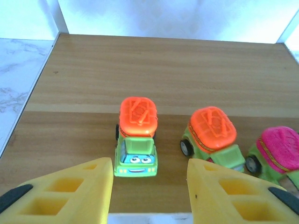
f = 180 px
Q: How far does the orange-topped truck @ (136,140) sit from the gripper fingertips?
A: about 1.0 in
